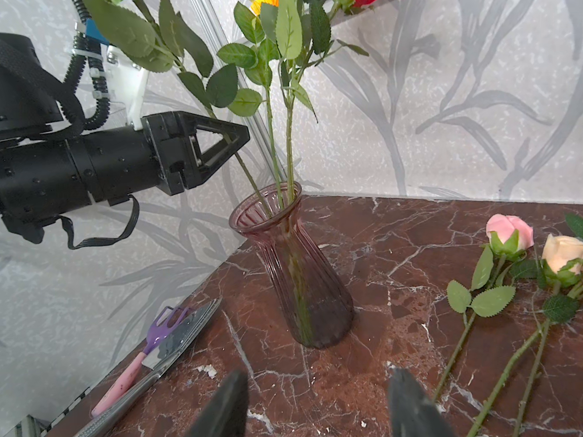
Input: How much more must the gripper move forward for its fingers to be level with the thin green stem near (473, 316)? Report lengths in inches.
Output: roughly 8.7in
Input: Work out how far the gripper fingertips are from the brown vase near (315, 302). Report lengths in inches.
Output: roughly 12.4in
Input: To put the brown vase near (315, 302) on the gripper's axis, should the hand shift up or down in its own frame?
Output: down
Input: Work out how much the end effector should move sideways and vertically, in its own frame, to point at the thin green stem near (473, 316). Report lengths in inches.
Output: right by 8.1in, down by 7.8in
